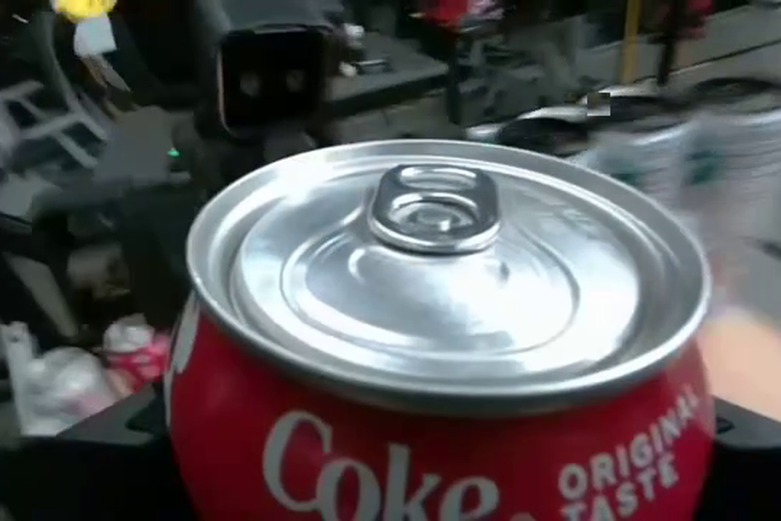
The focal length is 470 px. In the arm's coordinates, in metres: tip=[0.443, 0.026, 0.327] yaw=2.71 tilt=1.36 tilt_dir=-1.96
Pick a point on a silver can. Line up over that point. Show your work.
Silver can: pixel (450, 275)
Going straight down, the gripper lands at: (409, 340)
Error right in the picture ≈ 0.008 m
Error up in the picture ≈ -0.028 m, after correcting for the viewing angle (in raw pixels, the point is above the landing spot)
Picture right, in the arm's axes = (cos(yaw), sin(yaw)) = (cos(2.71), sin(2.71)) = (-0.908, 0.418)
Picture up, in the arm's axes = (-sin(yaw), cos(yaw)) = (-0.418, -0.908)
Move = error right × picture right + error up × picture up = 0.008 × (-0.908, 0.418) + (-0.028) × (-0.418, -0.908) = (0.004, 0.029) m
New position = tip + move = (0.443, 0.026) + (0.004, 0.029) = (0.447, 0.055) m
Distance to move = √(0.004² + 0.029²) = 0.029 m
Already lined up (within 0.02 m)? 0.029 ≥ 0.02, so no
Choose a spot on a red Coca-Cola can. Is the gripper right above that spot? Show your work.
Red Coca-Cola can: pixel (437, 366)
Going straight down, the gripper lands at: (409, 340)
Error right in the picture ≈ 0.004 m
Error up in the picture ≈ -0.043 m
Picture right, in the arm's axes = (cos(yaw), sin(yaw)) = (cos(2.71), sin(2.71)) = (-0.908, 0.418)
Picture up, in the arm's axes = (-sin(yaw), cos(yaw)) = (-0.418, -0.908)
Move = error right × picture right + error up × picture up = 0.004 × (-0.908, 0.418) + (-0.043) × (-0.418, -0.908) = (0.014, 0.041) m
New position = tip + move = (0.443, 0.026) + (0.014, 0.041) = (0.457, 0.067) m
Distance to move = √(0.014² + 0.041²) = 0.043 m
Lined up (within 0.02 m)? 0.043 ≥ 0.02, so no
